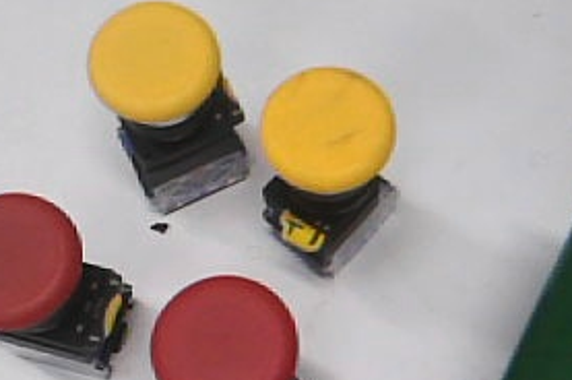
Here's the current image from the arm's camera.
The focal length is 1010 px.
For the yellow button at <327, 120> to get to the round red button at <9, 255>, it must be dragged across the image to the left.
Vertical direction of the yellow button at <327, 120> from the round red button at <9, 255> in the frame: up
